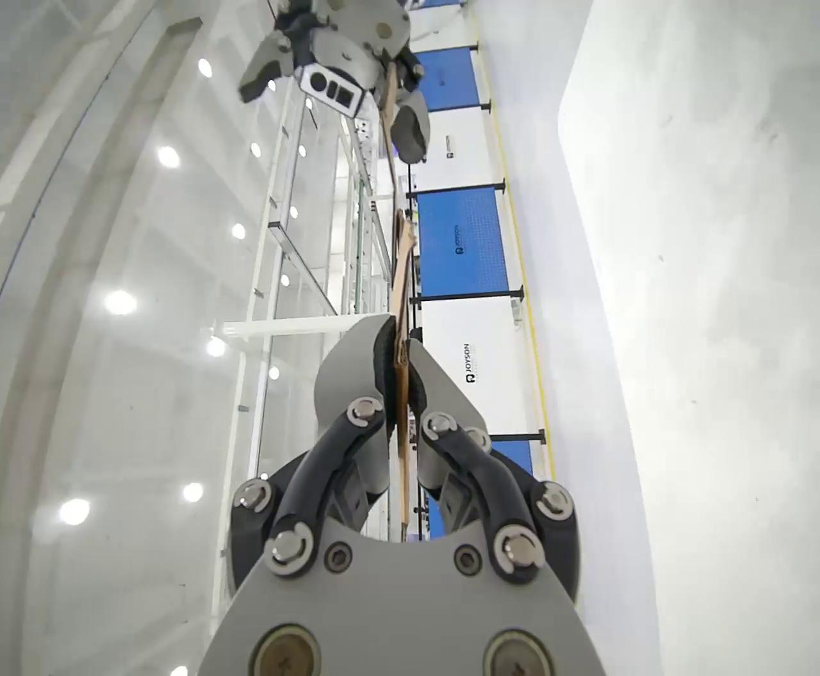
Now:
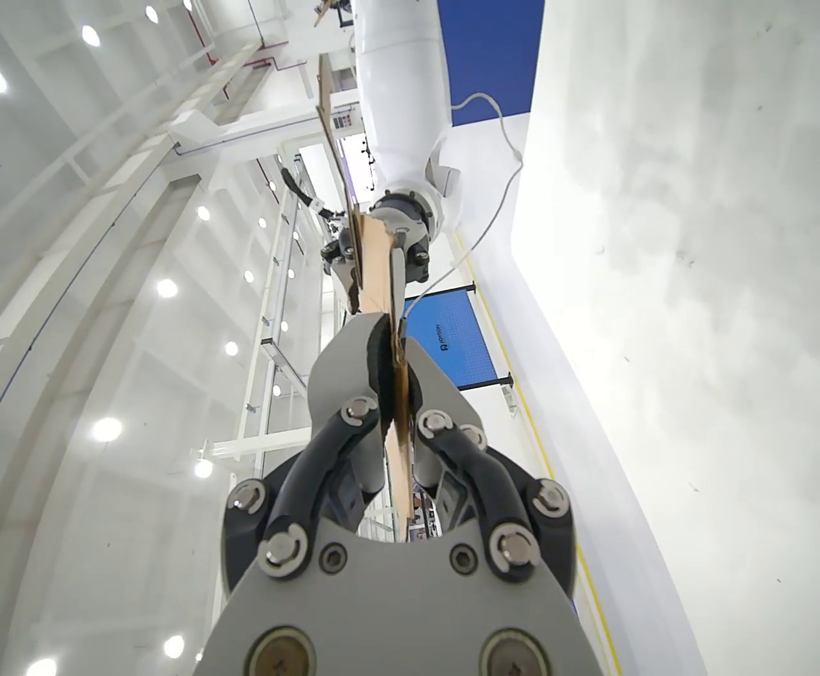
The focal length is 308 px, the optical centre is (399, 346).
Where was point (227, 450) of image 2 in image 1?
[236, 330]
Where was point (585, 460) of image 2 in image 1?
[577, 378]
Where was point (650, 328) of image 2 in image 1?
[699, 222]
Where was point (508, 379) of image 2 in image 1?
[520, 292]
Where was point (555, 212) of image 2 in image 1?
[621, 70]
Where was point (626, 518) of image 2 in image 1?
[603, 434]
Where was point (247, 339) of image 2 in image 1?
[254, 221]
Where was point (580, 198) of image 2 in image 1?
[655, 51]
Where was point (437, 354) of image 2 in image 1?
[450, 261]
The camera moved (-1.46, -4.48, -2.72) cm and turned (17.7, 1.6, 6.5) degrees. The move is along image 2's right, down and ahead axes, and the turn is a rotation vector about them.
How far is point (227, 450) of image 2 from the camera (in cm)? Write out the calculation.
Match in image 1: (236, 330)
Lens distortion: small
With the camera's turn undone = (236, 330) rotated by (-17.7, -1.6, -6.5) degrees = (222, 448)
Shift in x = 222 - 227 = -5 px, too small to triangulate
Depth ~ 335.9 cm
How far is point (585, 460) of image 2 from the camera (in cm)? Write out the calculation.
Match in image 1: (577, 378)
Lens distortion: small
With the camera's turn undone = (577, 378) rotated by (-17.7, -1.6, -6.5) degrees = (586, 457)
Shift in y = 457 - 460 = -3 px, too small to triangulate
Depth ~ 188.2 cm
